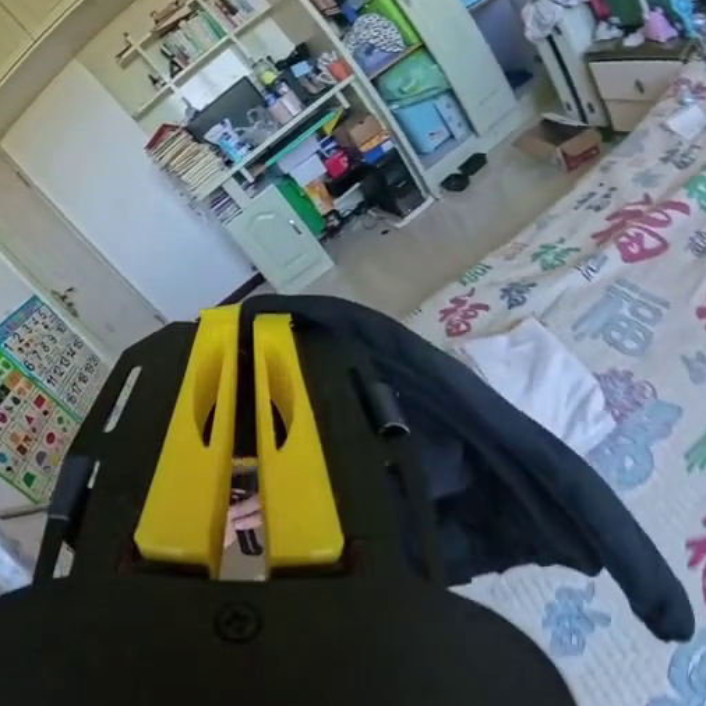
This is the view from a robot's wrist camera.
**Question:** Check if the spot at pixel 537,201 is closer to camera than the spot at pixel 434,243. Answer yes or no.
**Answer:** yes

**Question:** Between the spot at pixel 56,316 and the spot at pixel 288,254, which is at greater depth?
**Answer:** the spot at pixel 288,254

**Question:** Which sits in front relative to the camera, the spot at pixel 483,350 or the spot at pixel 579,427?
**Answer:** the spot at pixel 579,427

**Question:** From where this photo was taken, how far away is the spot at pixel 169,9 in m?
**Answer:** around 1.74m

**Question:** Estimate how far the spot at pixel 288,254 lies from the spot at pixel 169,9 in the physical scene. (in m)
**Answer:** around 1.89m

